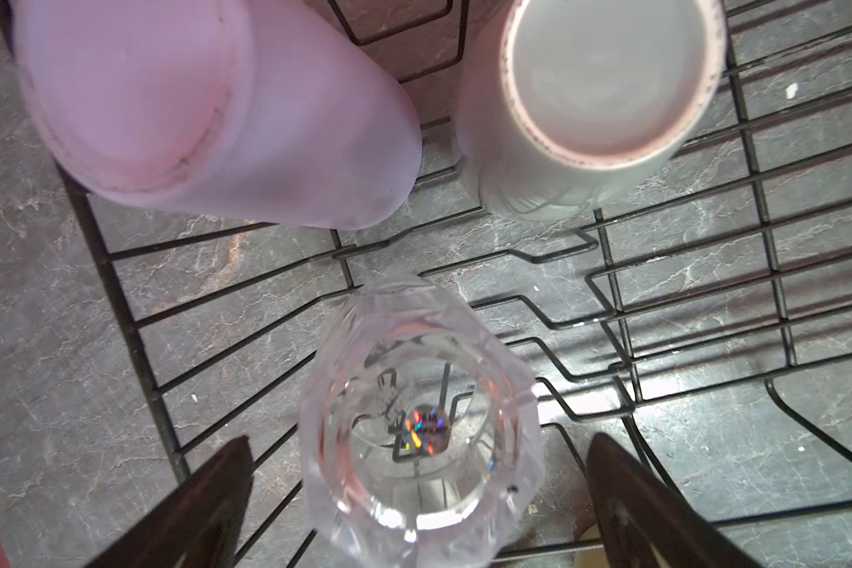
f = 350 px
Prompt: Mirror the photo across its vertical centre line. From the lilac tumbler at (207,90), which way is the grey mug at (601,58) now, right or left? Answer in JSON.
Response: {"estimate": "left"}

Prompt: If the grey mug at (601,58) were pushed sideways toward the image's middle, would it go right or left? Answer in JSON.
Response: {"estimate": "left"}

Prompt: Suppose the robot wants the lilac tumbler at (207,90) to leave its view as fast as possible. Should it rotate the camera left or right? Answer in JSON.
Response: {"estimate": "right"}

